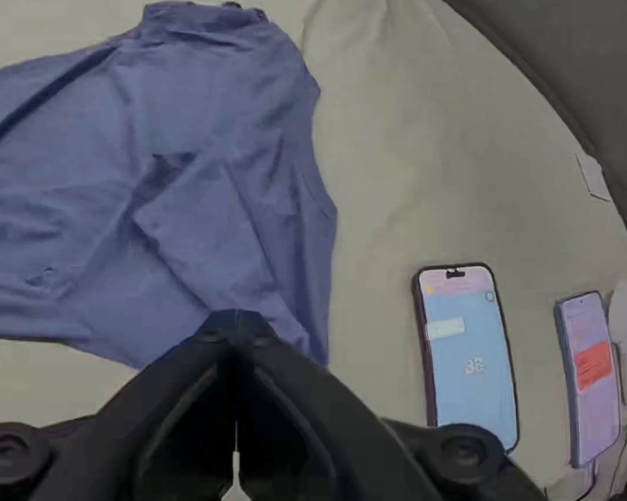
Q1. Work out how much farther the surface at (187,195) lies from the camera than the surface at (48,376) does.
A1. 0.082 metres

Q2. Camera-to-surface at (220,304) range?
A2. 0.234 metres

Q3. How far is the surface at (10,316) from where the picture was taken?
A3. 0.197 metres

Q4. quick check: the surface at (342,228) or the surface at (403,340) closer to cam?
A4. The surface at (403,340)

